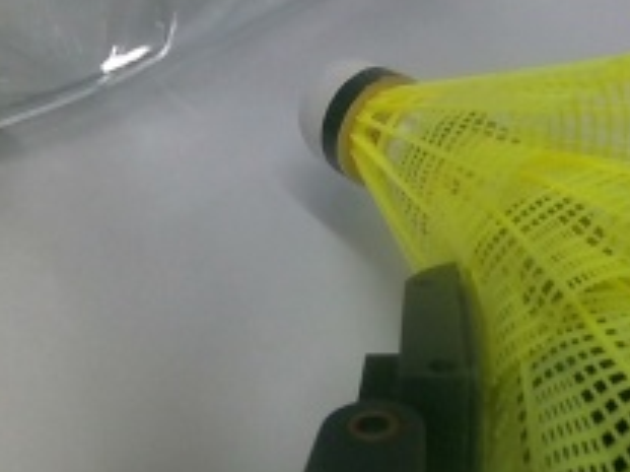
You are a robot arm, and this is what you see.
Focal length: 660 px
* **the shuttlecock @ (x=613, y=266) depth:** 9.0 cm
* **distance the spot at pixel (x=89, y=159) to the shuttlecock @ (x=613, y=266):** 14.6 cm
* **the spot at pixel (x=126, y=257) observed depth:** 16.9 cm
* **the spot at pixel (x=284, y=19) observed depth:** 22.2 cm
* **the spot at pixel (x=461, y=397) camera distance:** 7.4 cm
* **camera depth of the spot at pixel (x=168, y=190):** 18.2 cm
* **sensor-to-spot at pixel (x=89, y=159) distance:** 19.2 cm
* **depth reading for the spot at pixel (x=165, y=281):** 16.3 cm
